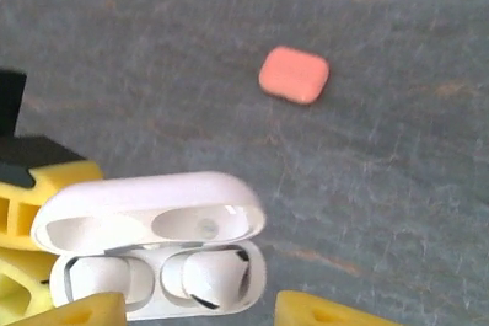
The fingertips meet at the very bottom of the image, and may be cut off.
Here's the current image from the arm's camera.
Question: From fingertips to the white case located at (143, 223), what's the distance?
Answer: The gap is 3.7 cm.

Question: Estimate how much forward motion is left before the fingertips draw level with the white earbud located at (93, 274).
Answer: 3.0 cm from the fingertips.

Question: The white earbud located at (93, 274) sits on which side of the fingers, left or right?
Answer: Easy: left.

